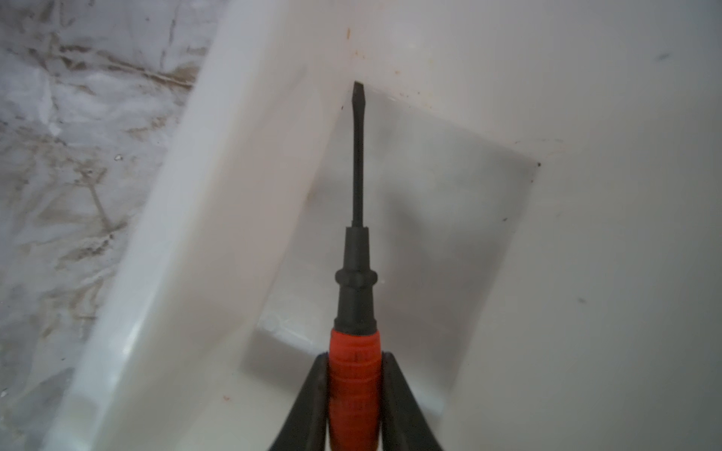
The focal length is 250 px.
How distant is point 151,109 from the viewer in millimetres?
129

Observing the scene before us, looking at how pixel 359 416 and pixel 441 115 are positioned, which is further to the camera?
pixel 441 115

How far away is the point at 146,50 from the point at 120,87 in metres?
0.022

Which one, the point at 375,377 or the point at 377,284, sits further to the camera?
the point at 377,284

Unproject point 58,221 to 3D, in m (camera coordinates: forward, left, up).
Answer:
(0.129, 0.152, 0.001)

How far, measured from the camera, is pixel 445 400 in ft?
0.403

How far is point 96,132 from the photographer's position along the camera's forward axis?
129 mm

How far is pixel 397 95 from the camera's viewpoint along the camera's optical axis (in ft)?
0.407

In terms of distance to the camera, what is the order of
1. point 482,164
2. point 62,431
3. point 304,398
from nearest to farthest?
point 62,431 < point 304,398 < point 482,164

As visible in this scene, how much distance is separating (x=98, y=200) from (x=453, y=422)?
0.676 feet

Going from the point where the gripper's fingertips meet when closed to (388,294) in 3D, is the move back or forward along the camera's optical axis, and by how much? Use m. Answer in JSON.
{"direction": "forward", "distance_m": 0.028}

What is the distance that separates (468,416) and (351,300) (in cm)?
9.5

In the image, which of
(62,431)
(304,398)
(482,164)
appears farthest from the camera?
(482,164)

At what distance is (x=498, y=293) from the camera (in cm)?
12.4

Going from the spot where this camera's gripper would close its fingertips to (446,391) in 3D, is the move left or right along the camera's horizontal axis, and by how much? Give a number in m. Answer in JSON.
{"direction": "right", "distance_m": 0.043}

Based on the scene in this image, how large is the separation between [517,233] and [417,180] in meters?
0.055

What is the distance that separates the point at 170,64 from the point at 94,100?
43 millimetres

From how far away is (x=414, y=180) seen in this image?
0.123 meters

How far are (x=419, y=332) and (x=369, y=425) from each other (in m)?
0.053

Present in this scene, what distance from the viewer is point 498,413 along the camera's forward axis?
4.86 inches

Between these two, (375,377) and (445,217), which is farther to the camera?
(445,217)

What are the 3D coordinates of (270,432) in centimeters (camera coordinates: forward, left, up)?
(12.4, 4.2, -9.5)

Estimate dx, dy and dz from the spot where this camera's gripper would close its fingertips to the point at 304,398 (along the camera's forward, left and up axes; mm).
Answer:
(-24, 15, 5)

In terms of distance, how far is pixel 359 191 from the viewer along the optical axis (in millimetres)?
95

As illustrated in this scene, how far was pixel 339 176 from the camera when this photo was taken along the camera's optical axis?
0.404ft

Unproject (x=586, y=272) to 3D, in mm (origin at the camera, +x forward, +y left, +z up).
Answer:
(124, -113, -22)

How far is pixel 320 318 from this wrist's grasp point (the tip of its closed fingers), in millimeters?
35
